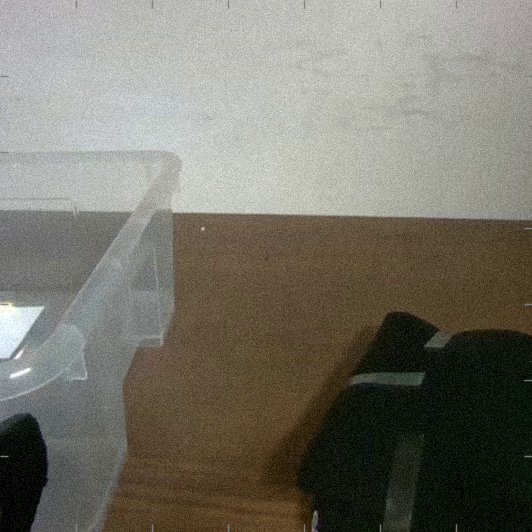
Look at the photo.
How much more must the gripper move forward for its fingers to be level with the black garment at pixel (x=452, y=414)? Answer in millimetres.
About 131 millimetres

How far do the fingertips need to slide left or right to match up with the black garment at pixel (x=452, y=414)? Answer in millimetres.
Right by 97 millimetres

